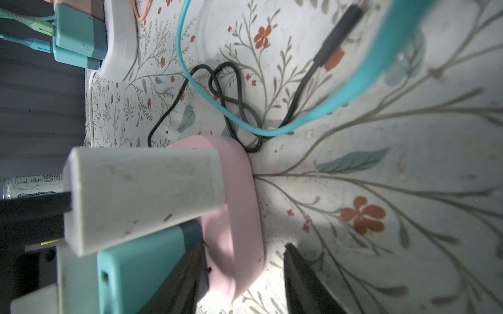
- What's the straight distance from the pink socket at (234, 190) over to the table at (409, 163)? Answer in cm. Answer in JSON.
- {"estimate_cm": 7.7}
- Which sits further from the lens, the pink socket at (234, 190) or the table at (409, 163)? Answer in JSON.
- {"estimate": "pink socket"}
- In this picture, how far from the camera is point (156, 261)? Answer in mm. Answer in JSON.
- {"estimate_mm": 80}
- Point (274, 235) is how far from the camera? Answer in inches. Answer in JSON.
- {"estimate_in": 4.3}
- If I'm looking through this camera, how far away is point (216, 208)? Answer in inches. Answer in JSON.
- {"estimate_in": 3.5}
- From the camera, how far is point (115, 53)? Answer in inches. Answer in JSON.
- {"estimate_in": 9.0}
